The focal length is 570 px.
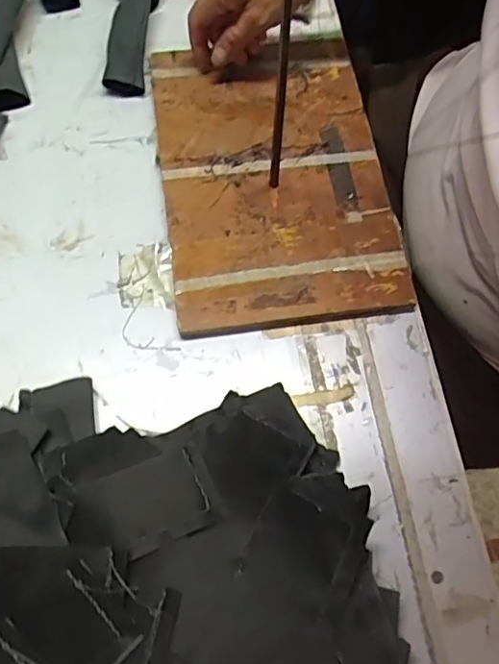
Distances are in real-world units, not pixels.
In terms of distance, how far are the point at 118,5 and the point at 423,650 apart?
22.31 inches

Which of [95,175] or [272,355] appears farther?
[95,175]

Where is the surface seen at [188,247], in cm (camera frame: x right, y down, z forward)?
(-4.6, -6.4, 43.5)

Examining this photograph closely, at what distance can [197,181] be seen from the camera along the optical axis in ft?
1.499

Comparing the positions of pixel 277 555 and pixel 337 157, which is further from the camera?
pixel 337 157

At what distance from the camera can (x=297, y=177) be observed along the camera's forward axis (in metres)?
0.463

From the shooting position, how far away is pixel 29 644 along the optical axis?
11.30 inches

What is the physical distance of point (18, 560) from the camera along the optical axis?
30.7 centimetres

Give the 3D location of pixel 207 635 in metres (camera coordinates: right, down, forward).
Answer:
(-0.022, 0.156, 0.290)

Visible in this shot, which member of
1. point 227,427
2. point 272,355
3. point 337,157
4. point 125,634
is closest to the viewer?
point 125,634

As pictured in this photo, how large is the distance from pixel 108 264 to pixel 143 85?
0.173 metres

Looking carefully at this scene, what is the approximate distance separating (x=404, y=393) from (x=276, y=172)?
0.197m

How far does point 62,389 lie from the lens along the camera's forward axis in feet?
1.292

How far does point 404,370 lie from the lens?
415 millimetres

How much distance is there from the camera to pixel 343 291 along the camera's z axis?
16.75 inches

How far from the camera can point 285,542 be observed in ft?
1.044

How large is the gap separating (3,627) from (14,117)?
395 millimetres

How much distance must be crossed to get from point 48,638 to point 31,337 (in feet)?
0.673

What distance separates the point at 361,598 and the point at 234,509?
0.085 meters

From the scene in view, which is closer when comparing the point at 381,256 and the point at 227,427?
the point at 227,427

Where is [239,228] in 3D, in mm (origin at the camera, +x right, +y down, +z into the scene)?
(-7, -81, 444)

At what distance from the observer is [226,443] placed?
36.7cm

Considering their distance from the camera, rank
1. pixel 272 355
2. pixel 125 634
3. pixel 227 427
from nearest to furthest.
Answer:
pixel 125 634 < pixel 227 427 < pixel 272 355
